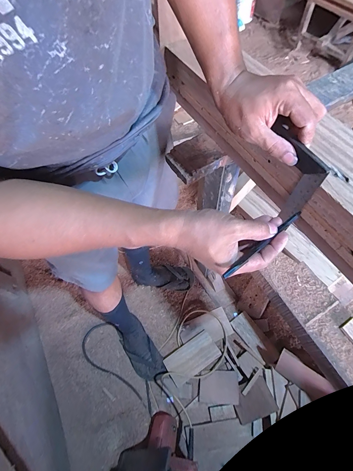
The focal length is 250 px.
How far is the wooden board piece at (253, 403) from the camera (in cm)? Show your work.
Edge pixels: (235, 412), (271, 393)
Real size ~ 13.6 cm
Size in the image = sqrt((271 - 235)**2 + (412 - 393)**2) = 41 px
Distance = focal length * real size / size in the image = 250 * 13.6 / 41 = 82.9 cm
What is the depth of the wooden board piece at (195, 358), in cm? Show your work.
Edge pixels: (170, 377), (216, 344)
Real size ~ 21.4 cm
Size in the image = sqrt((216 - 170)**2 + (377 - 344)**2) = 57 px
Distance = focal length * real size / size in the image = 250 * 21.4 / 57 = 93.9 cm
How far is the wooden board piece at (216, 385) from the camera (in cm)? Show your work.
Edge pixels: (199, 387), (239, 387)
Real size ~ 14.3 cm
Size in the image = 239 - 199 = 40 px
Distance = focal length * real size / size in the image = 250 * 14.3 / 40 = 89.4 cm
